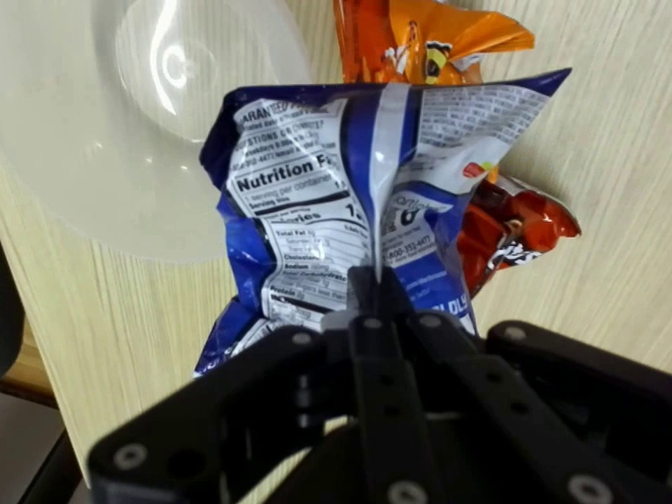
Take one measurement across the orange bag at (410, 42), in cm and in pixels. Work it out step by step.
True span ~ 10.8 cm
Edges: (339, 42), (533, 42)
Apparent span = 533 - 339 = 194 px
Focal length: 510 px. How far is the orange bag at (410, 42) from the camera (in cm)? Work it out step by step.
Distance = focal length * true span / apparent span = 510 * 10.8 / 194 = 28.4 cm
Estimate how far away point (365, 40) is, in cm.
28.9
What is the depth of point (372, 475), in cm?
7.2
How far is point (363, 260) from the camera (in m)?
0.17
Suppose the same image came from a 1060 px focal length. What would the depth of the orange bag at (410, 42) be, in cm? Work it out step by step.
Distance = focal length * true span / apparent span = 1060 * 10.8 / 194 = 59.0 cm
